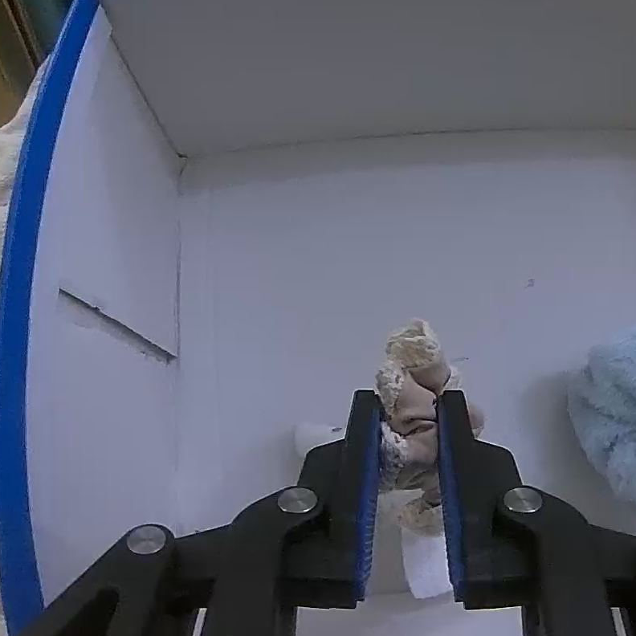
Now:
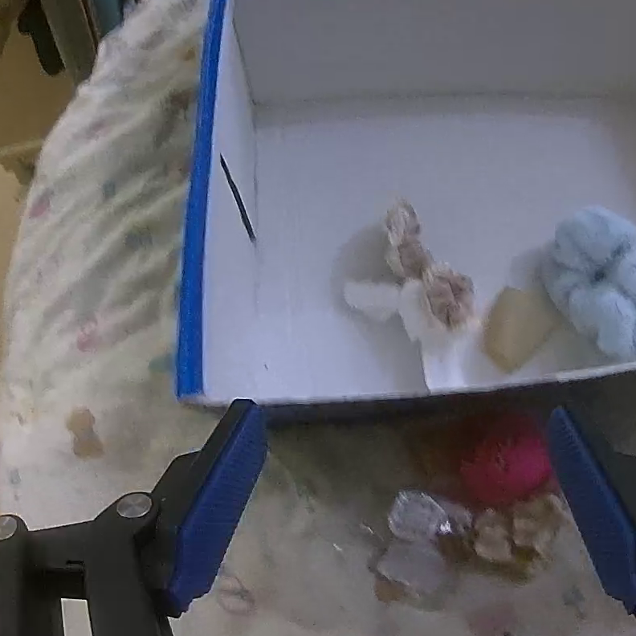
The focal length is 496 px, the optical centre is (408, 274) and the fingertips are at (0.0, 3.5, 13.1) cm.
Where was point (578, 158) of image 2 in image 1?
[615, 218]
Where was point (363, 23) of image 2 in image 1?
[305, 39]
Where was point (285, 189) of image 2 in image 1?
[215, 283]
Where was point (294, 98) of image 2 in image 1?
[234, 146]
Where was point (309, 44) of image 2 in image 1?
[233, 74]
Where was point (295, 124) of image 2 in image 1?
[232, 183]
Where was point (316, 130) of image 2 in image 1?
[260, 191]
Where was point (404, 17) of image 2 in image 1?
[366, 27]
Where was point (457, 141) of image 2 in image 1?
[454, 201]
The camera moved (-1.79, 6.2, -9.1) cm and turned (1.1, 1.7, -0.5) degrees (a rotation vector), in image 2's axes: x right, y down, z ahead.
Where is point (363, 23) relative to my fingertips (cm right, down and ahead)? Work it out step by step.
In image 1: (305, 39)
Lens distortion: noticeable, but triangulation still works here
Corrected for the turn = (305, 39) rotated by (-1.1, -1.7, 0.5) degrees = (293, 48)
Disparity in x = 293 - 363 = -70 px
Pixels from centre = 293 - 408 = -115 px
Depth = (focal length * move right - pixels from centre * move ahead) / disparity = (496 * (-1.79) - (-115) * (-9.1)) / (-70) = (-887.84 - 1046.5) / (-70) = -1934.34 / (-70) = 27.6 cm
Right of the camera: about -2.8 cm
Down from the camera: about -15.4 cm
Offset = (right, down, depth) - fingertips = (-2.8, -15.4, 27.6) - (0.0, 3.5, 13.1) = (-2.8, -18.9, 14.5) cm
Between the fingers? no
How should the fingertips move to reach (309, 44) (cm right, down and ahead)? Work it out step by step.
In image 1: (233, 74)
Lens distortion: noticeable, but triangulation still works here
Corrected for the turn = (233, 74) rotated by (-1.1, -1.7, 0.5) degrees = (219, 81)
Disparity in x = 219 - 309 = -90 px
Pixels from centre = 219 - 408 = -189 px
Depth = (focal length * move right - pixels from centre * move ahead) / disparity = (496 * (-1.79) - (-189) * (-9.1)) / (-90) = (-887.84 - 1719.9) / (-90) = -2607.74 / (-90) = 29.0 cm
Right of the camera: about -6.3 cm
Down from the camera: about -14.8 cm
Offset = (right, down, depth) - fingertips = (-6.3, -14.8, 29.0) - (0.0, 3.5, 13.1) = (-6.3, -18.3, 15.9) cm
Between the fingers? no
